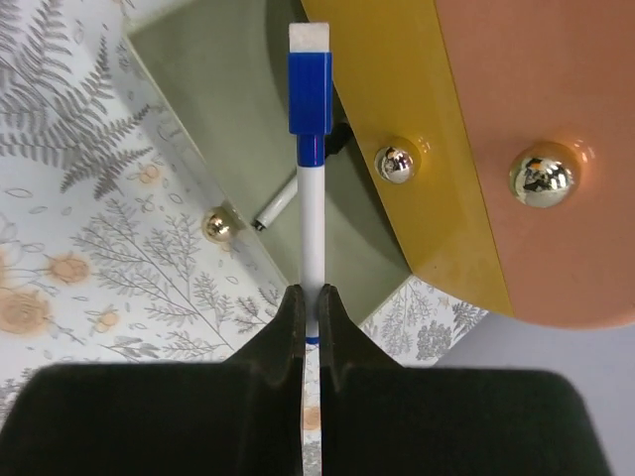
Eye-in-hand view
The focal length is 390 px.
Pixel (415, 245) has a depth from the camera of 25.1 cm.
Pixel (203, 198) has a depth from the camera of 28.8 cm.
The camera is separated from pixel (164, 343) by 30.1 cm.
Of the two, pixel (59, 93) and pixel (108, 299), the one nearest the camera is pixel (59, 93).
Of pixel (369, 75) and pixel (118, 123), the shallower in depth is pixel (369, 75).
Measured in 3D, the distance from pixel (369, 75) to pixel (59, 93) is 18.3 cm.
